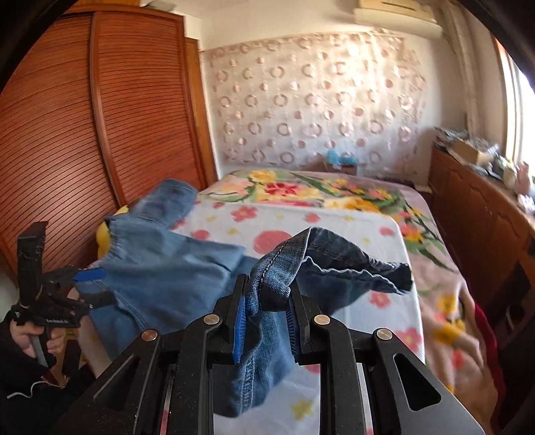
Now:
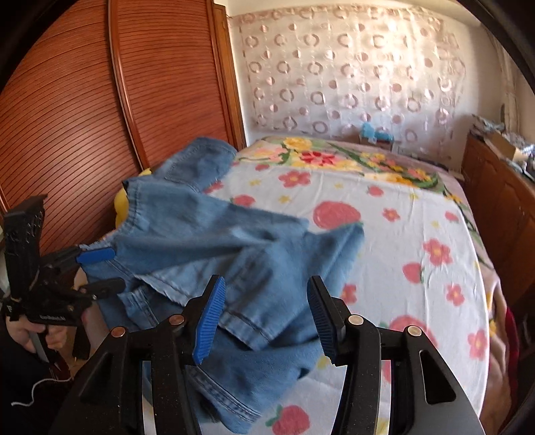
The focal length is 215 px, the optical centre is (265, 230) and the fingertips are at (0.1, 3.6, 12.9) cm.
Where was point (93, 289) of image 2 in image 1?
[89, 299]
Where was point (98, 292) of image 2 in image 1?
[93, 302]
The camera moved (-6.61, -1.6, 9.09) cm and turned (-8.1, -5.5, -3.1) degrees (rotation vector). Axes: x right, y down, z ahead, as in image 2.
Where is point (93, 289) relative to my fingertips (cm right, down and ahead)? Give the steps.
In image 1: (89, 299)
Lens distortion: too large to triangulate
Depth ≈ 17.3 cm
Right of the camera ≈ -18.9 cm
Down from the camera ≈ 6.5 cm
Offset = (right, down, depth) - fingertips = (-18.9, 6.5, 17.3) - (0.1, 3.6, 12.9) = (-19.0, 2.9, 4.4) cm
Between the fingers? no
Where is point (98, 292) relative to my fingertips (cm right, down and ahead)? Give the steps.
In image 1: (93, 302)
Lens distortion: too large to triangulate
Depth ≈ 17.5 cm
Right of the camera ≈ -18.4 cm
Down from the camera ≈ 6.9 cm
Offset = (right, down, depth) - fingertips = (-18.4, 6.9, 17.5) - (0.1, 3.6, 12.9) = (-18.5, 3.3, 4.6) cm
Between the fingers? no
